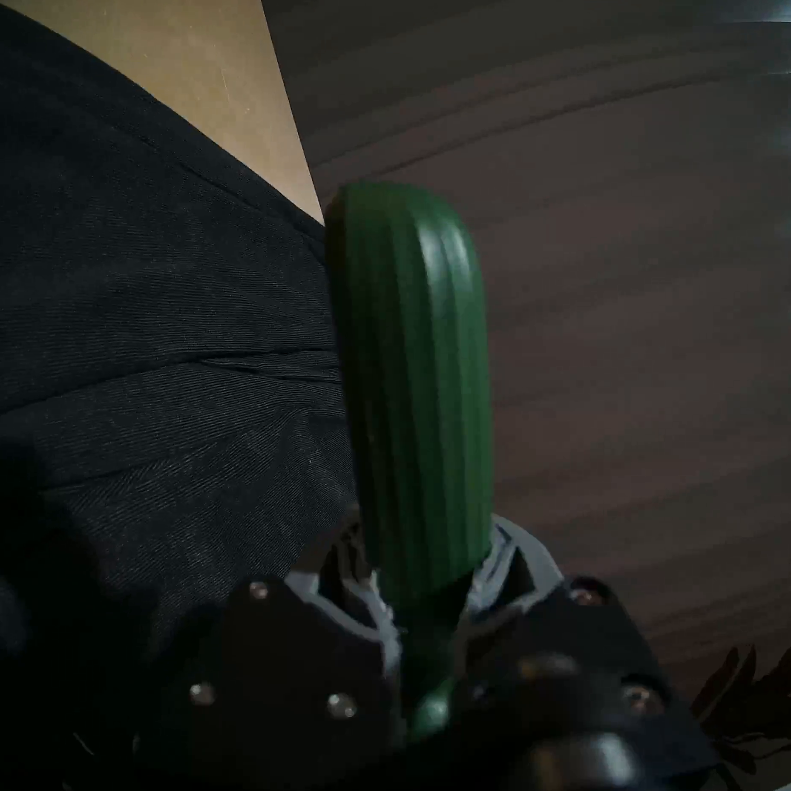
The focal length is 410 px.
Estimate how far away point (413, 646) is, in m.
0.091
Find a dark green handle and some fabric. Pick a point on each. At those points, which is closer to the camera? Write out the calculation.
Dark green handle: at (408, 301), depth ≈ 7.1 cm
Fabric: at (120, 409), depth ≈ 15.0 cm
Compare the depths: 7.1 < 15.0
Answer: dark green handle
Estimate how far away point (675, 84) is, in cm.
90.3
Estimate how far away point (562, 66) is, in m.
0.931
